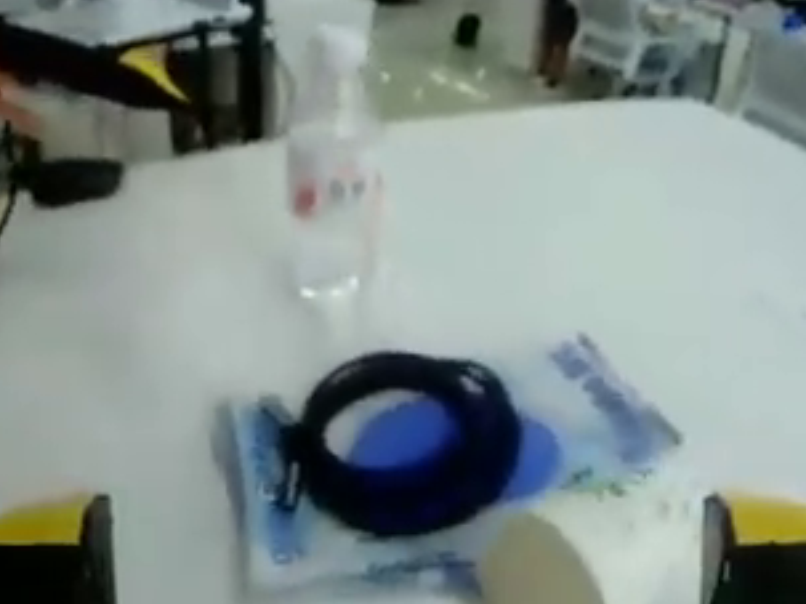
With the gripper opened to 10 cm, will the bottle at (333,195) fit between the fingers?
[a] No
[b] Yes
b

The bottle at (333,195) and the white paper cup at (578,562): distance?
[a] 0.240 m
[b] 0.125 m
a

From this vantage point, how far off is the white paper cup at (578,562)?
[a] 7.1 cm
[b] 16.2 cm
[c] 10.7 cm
b

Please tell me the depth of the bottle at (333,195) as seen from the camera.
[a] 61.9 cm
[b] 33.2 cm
b

